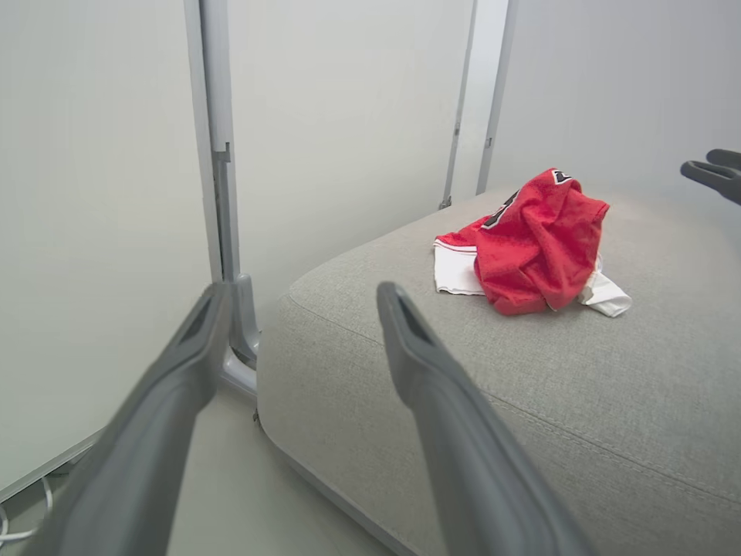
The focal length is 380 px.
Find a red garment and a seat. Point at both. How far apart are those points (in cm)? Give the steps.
Red garment: at (536, 240), depth ≈ 39.7 cm
Seat: at (643, 398), depth ≈ 30.0 cm
Offset across the image ≈ 14.1 cm
Depth offset = 39.7 - 30.0 = 9.7 cm
Straight-line distance = sqrt(offset across the image^2 + depth offset^2) = sqrt(14.1^2 + 9.7^2) = 17.1 cm
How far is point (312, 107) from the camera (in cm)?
82.0
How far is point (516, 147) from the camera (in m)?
1.382
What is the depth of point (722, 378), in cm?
31.1
